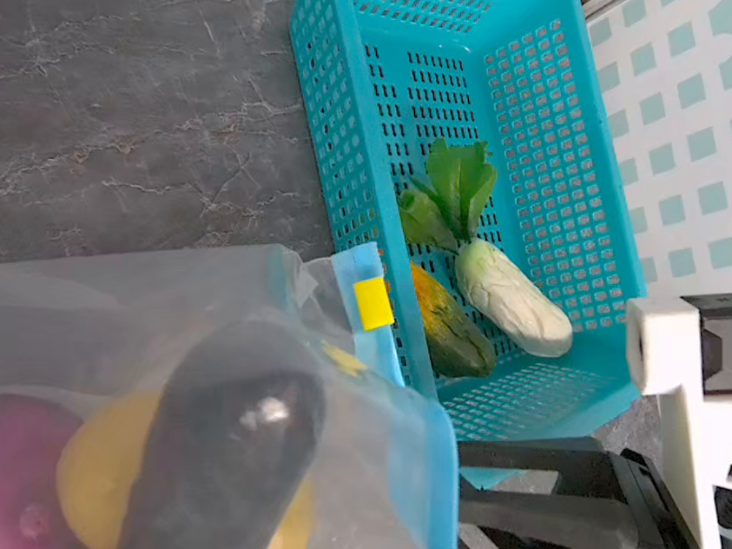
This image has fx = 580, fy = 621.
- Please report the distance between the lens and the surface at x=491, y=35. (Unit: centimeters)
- 52.5 centimeters
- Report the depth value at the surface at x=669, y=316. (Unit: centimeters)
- 19.0 centimeters
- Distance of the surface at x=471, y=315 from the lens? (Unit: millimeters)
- 488 millimeters
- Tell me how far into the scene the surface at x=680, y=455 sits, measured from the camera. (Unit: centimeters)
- 19.9 centimeters
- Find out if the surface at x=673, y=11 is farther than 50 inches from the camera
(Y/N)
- N
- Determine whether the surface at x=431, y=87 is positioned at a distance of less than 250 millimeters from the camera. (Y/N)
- N
